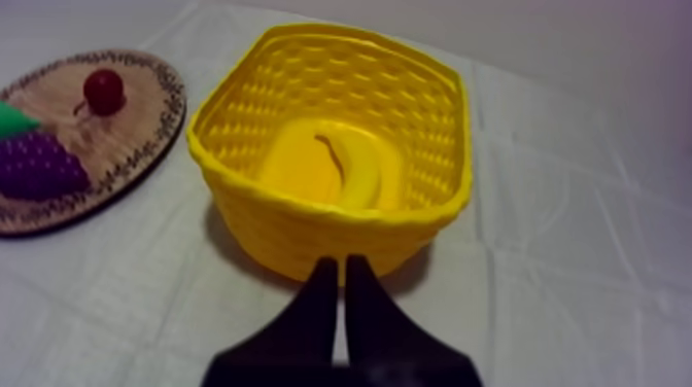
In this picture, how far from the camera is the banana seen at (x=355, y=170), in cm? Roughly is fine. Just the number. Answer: 37
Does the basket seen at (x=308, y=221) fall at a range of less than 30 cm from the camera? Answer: Yes
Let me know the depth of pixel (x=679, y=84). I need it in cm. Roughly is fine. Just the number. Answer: 54
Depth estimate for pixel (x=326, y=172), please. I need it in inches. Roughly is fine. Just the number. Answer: 15
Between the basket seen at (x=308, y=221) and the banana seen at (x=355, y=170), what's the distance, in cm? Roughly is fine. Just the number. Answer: 17
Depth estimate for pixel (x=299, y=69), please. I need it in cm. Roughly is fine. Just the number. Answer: 37
